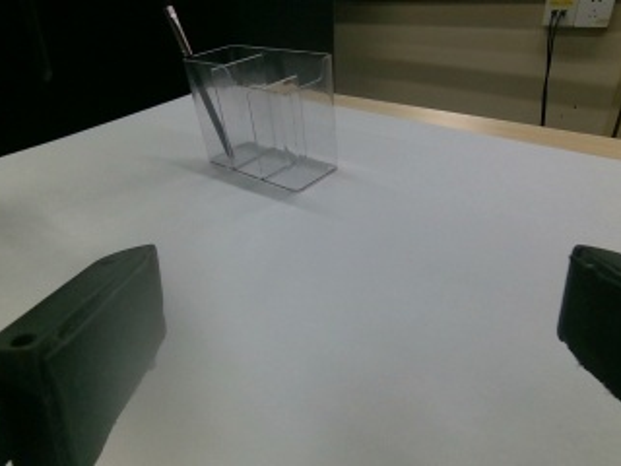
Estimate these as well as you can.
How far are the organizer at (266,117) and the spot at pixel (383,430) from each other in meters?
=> 0.244
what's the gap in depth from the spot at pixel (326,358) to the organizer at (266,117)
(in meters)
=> 0.122
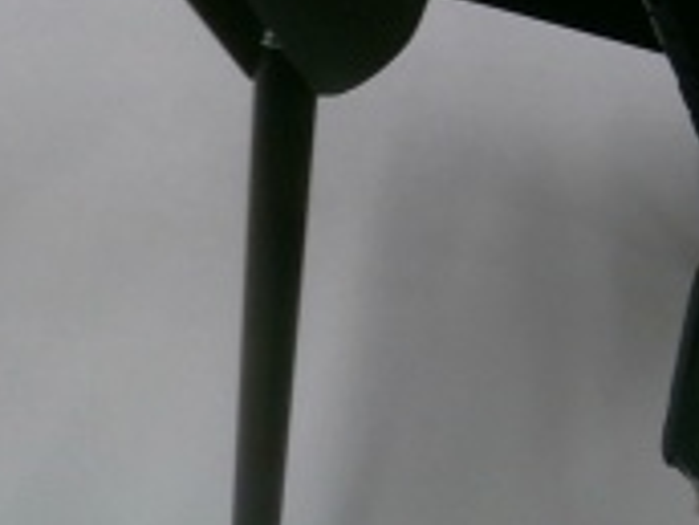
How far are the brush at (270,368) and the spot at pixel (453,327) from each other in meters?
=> 0.189
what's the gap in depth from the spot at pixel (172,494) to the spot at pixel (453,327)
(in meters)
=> 0.078
